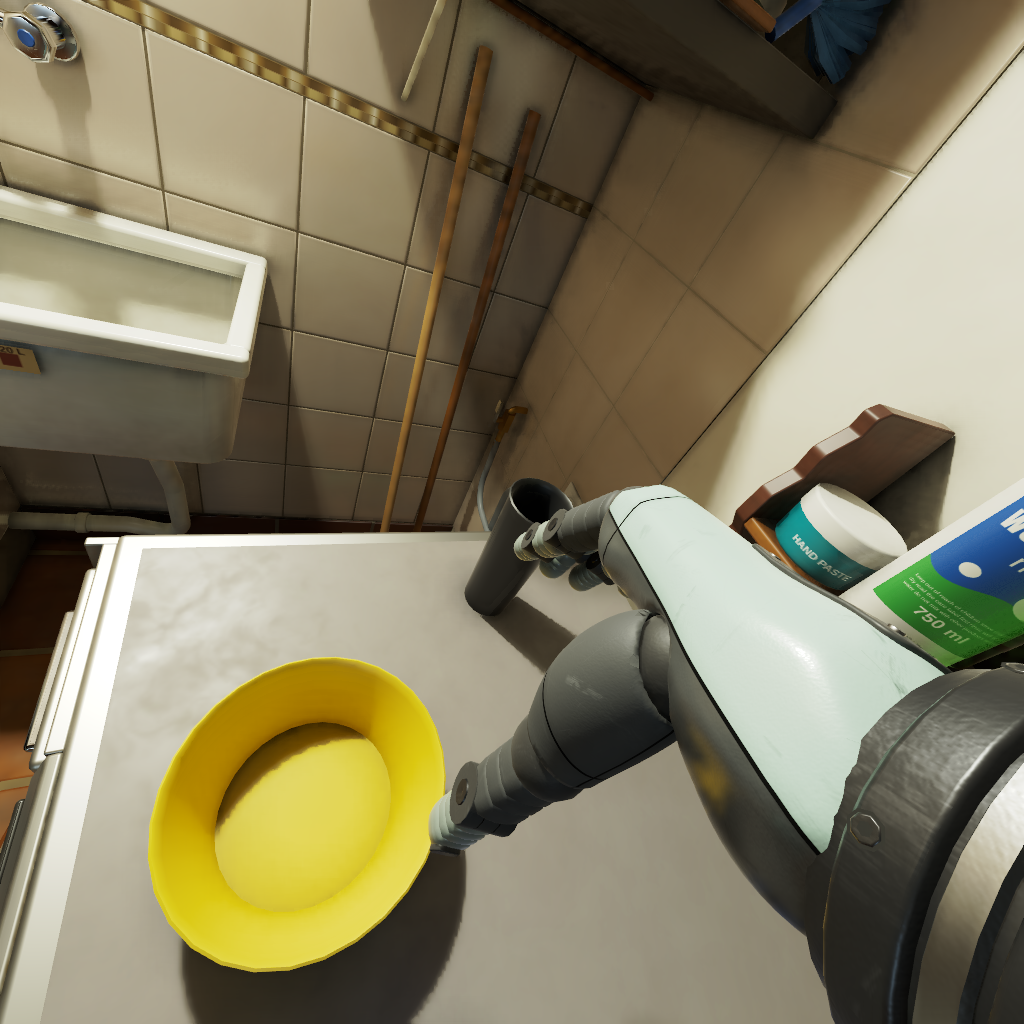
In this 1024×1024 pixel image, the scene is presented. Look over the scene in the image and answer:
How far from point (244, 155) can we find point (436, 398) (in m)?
0.59

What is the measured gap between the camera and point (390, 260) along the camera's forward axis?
3.014 ft

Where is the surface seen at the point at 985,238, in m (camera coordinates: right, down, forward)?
(0.425, -0.245, 0.398)

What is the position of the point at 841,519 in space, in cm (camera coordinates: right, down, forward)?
(26.6, 0.6, 35.9)

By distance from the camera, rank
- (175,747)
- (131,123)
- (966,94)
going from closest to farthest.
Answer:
(175,747) → (966,94) → (131,123)

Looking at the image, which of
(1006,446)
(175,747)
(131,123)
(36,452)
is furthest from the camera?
(36,452)

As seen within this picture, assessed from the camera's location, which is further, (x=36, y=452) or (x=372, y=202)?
(x=36, y=452)

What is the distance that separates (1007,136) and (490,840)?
2.488 ft

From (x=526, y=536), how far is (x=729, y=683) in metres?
0.14

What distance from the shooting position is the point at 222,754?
1.063 ft

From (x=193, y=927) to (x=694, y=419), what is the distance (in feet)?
2.37

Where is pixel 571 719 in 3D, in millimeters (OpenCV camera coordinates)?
(13, 46, 99)

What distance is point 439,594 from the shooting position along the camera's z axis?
524 millimetres

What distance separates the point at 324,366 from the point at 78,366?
0.50 m

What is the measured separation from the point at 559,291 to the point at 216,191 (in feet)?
2.24

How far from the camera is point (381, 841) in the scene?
0.35 metres

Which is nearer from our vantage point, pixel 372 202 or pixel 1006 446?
pixel 1006 446

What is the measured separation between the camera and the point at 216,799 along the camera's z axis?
0.32 m

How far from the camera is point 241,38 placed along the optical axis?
25.51 inches

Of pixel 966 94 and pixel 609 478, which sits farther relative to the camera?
pixel 609 478

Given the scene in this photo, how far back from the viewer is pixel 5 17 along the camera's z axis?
0.53 m

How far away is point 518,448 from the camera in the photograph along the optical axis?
1186mm

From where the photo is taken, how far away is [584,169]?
0.89 meters
